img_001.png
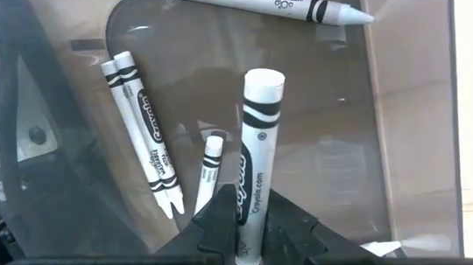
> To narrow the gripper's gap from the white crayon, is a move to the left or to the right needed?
left
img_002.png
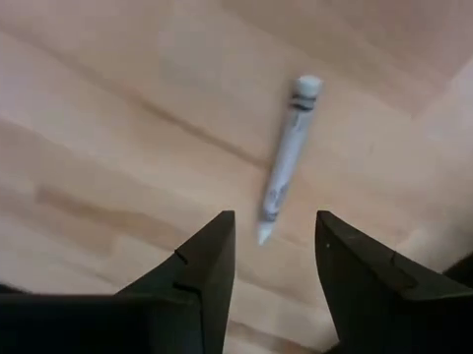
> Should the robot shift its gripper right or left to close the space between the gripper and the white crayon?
right
